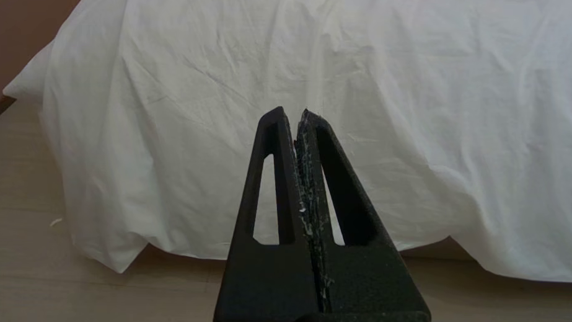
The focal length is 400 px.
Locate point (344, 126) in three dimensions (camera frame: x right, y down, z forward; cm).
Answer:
(8.7, -5.3, 60.8)

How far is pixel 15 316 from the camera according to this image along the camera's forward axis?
807mm

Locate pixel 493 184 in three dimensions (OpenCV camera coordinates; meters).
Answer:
(0.299, 0.033, 0.597)

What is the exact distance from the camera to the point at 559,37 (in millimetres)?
574

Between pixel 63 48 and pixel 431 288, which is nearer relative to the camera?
pixel 63 48

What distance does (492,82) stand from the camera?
56.6cm

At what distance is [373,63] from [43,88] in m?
0.55

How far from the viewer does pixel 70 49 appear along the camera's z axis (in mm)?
634

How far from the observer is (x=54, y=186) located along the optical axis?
1083mm

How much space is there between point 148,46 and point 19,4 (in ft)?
3.90

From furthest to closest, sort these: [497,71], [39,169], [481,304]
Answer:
[39,169]
[481,304]
[497,71]

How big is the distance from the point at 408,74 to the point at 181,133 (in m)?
0.34

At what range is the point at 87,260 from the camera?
911 mm

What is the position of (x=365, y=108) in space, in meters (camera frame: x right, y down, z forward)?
(0.115, -0.076, 0.588)

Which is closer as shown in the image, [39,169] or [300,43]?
[300,43]

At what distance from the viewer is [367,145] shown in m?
0.61

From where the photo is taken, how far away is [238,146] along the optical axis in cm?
60.3

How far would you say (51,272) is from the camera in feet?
2.91

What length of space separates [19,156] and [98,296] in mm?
607

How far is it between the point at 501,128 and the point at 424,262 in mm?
463

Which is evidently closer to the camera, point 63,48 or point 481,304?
point 63,48

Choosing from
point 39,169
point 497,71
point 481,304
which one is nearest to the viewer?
point 497,71

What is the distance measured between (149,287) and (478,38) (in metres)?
0.78
